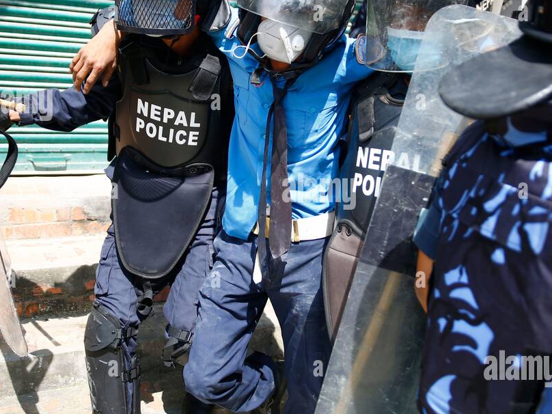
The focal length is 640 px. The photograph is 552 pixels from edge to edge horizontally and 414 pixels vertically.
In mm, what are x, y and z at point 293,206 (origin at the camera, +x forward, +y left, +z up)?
(2406, -67, 1)

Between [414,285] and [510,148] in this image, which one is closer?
[510,148]

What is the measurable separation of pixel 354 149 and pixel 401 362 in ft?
2.54

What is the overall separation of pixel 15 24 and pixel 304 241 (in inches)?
108

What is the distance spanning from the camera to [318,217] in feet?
7.86

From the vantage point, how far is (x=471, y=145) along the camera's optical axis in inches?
53.3

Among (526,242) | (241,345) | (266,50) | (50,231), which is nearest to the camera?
(526,242)

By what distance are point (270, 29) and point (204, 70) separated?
1.55 ft

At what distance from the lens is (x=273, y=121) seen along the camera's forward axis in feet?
7.67

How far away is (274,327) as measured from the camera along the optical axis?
3.29m

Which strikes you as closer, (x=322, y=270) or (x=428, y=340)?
(x=428, y=340)

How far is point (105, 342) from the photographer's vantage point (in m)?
2.52

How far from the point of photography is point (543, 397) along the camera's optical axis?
118cm

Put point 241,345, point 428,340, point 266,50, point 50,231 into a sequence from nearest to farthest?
point 428,340 < point 266,50 < point 241,345 < point 50,231

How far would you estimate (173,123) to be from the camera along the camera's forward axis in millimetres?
2617

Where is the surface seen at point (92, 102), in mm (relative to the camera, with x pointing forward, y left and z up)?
(2670, 743, 426)

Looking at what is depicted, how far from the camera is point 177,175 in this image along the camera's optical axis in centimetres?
272

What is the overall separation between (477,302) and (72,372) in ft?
7.34

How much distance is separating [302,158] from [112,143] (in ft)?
3.22

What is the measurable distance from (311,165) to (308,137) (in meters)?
0.10

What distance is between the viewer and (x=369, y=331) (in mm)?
1740

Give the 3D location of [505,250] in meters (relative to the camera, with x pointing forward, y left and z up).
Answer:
(1.17, -0.43, -0.08)

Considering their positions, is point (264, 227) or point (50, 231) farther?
point (50, 231)
